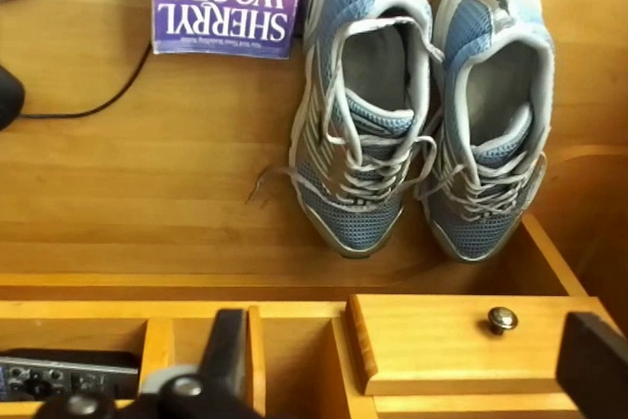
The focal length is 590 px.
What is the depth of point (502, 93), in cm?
46.9
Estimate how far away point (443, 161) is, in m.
0.479
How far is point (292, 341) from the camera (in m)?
0.470
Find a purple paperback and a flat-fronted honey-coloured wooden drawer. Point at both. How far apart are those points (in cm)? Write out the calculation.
Purple paperback: pixel (226, 15), depth ≈ 42.3 cm
Flat-fronted honey-coloured wooden drawer: pixel (432, 351), depth ≈ 41.1 cm
Difference across the image ≈ 28.1 cm
Depth difference = 42.3 − 41.1 = 1.2 cm
Straight-line distance = √(difference across the image² + depth difference²) = √(28.1² + 1.2²) = 28.1 cm
